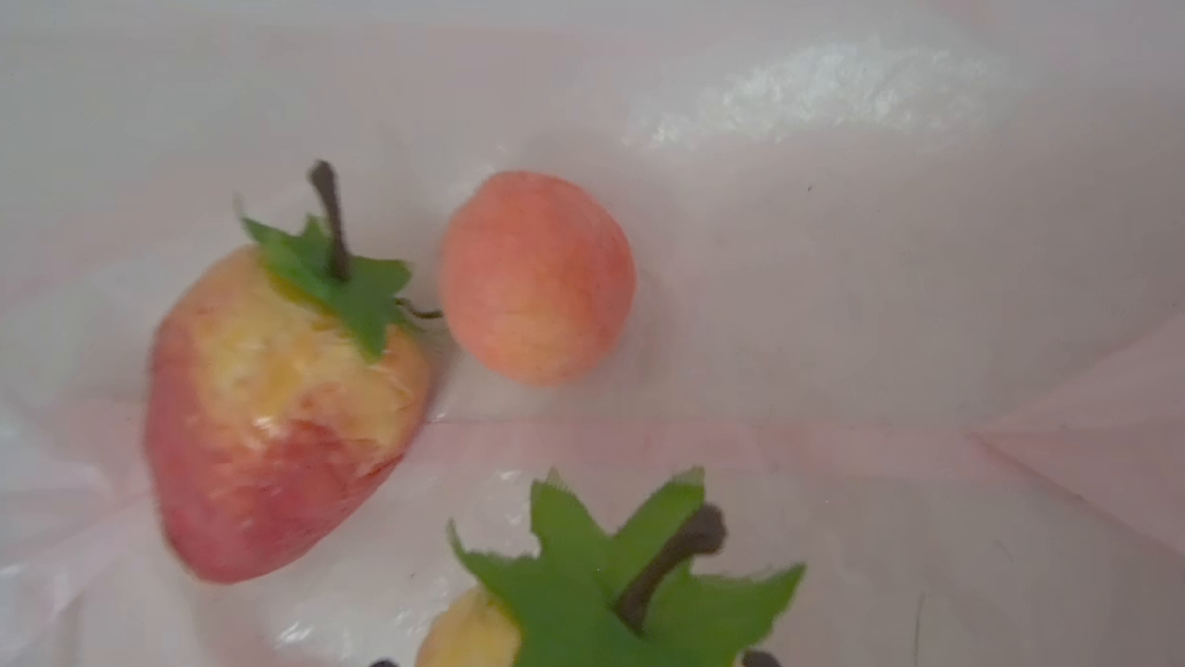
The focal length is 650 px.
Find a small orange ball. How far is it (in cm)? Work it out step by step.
Location: (536, 271)
Edges: (443, 241), (628, 315)
Size in the image = sqrt((628 - 443)**2 + (315 - 241)**2) = 199 px
True size ~ 3.9 cm
Distance from the camera = focal length * true size / size in the image = 650 * 3.9 / 199 = 12.7 cm
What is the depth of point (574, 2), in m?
0.163
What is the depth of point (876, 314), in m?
0.130
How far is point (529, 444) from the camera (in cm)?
14.7
